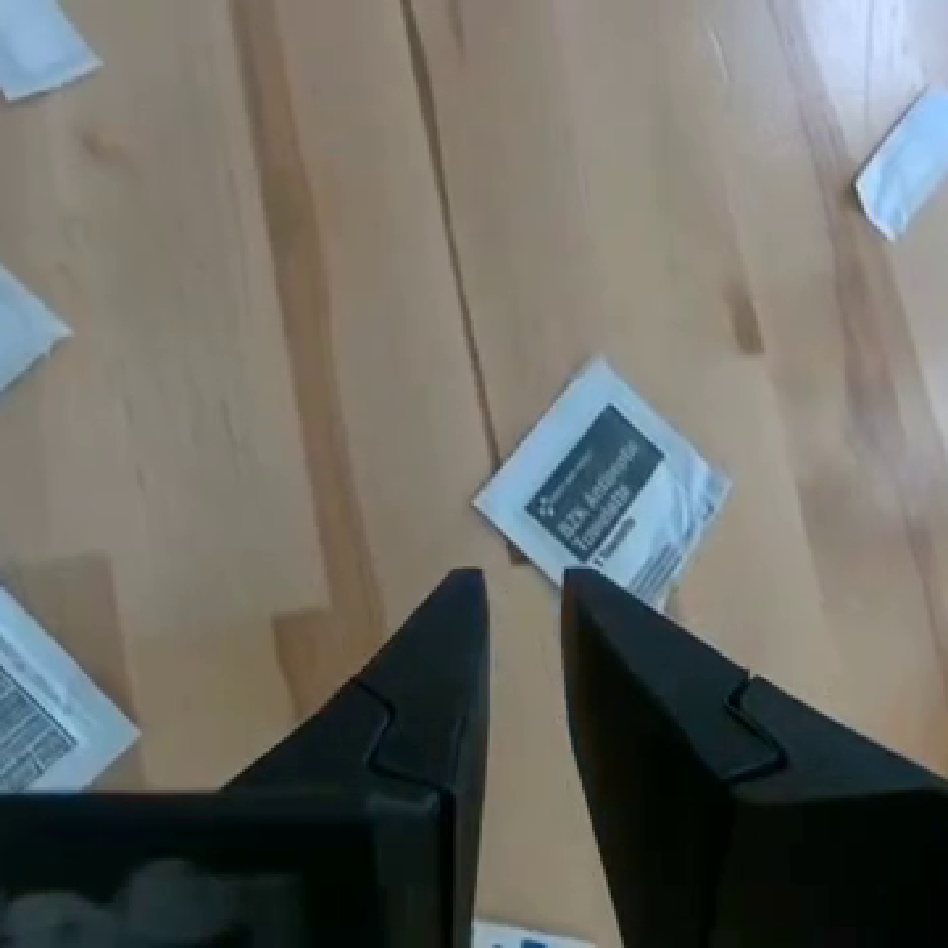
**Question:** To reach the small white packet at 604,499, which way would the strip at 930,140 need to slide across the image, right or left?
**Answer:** left

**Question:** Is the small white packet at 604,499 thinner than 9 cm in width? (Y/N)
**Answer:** Y

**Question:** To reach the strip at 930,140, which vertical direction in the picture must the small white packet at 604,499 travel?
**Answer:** up

